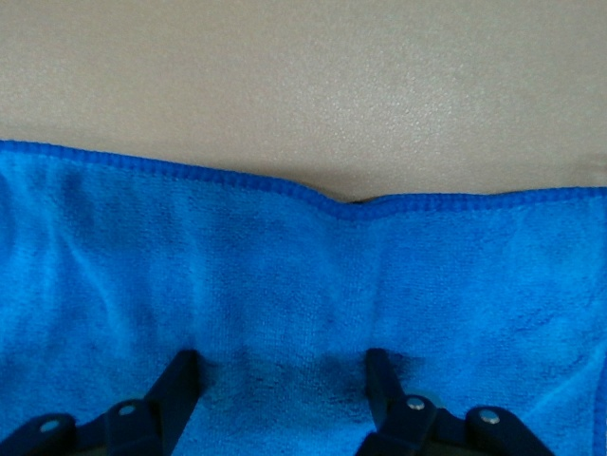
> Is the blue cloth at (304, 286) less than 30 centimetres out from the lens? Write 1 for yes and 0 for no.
1
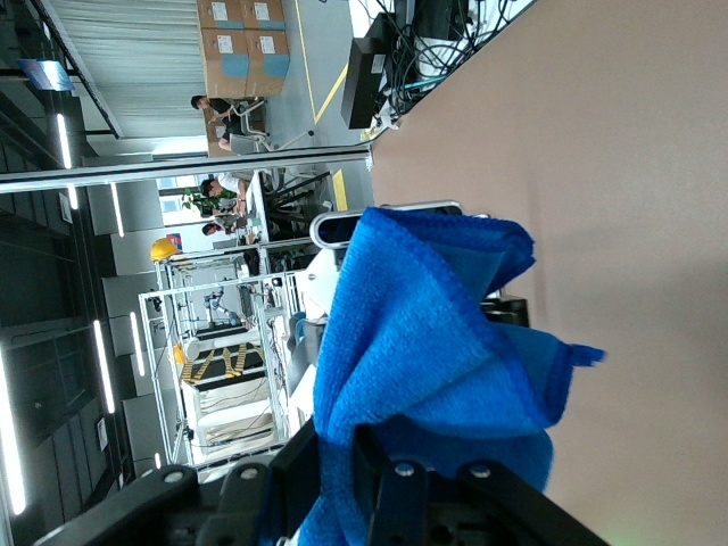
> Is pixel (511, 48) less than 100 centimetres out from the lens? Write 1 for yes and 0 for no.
1
